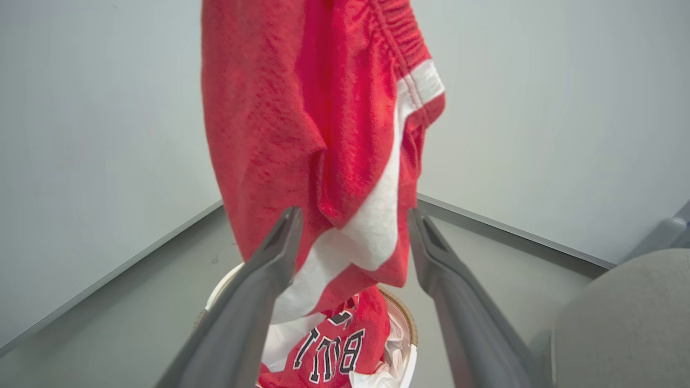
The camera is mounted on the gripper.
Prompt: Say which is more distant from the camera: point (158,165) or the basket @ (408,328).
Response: Point (158,165) is more distant.

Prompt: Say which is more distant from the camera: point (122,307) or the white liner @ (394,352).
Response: Point (122,307) is more distant.

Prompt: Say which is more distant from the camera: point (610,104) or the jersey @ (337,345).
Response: Point (610,104) is more distant.

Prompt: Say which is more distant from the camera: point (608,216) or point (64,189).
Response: Point (608,216) is more distant.

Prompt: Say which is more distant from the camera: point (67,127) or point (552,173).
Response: Point (552,173) is more distant.

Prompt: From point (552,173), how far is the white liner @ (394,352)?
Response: ~19.4 inches

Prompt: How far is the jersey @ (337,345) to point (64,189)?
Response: approx 19.3 inches

